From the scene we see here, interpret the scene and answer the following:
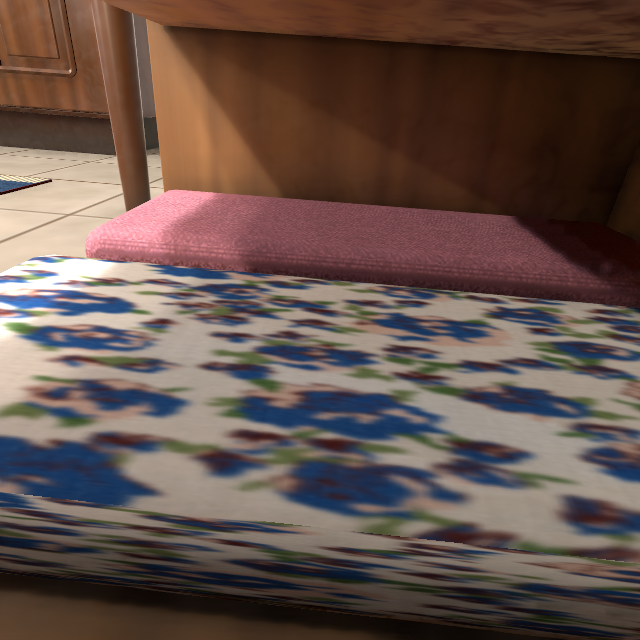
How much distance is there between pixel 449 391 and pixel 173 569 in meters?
0.089

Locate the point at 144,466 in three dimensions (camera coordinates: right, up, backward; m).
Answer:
(-0.041, -0.034, -0.099)

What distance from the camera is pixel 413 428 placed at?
0.116m

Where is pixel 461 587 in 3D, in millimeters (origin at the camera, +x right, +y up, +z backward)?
(31, -58, -91)

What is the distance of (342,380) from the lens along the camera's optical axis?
13.3cm

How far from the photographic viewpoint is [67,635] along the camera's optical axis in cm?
10.1

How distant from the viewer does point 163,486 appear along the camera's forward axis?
0.314 ft

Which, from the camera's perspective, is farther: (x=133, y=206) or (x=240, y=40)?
(x=133, y=206)

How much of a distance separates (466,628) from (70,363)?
0.136m

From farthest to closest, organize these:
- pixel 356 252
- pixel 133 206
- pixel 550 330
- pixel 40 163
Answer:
pixel 40 163, pixel 133 206, pixel 356 252, pixel 550 330

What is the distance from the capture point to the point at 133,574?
0.097 meters

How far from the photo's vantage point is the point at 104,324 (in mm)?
154

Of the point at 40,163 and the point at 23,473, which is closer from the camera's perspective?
the point at 23,473

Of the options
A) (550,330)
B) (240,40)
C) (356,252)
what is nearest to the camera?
(550,330)

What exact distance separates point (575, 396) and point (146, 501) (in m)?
0.128

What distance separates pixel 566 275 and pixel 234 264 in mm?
200

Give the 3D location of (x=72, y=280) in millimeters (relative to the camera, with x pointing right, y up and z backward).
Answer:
(-110, 18, -186)

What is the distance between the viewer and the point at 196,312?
0.167m

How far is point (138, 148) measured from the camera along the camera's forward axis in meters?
0.508

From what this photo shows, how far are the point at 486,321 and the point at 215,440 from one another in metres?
0.124

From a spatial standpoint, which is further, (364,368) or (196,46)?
(196,46)

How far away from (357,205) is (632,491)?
29.8cm

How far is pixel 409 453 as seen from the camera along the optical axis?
10.7 cm
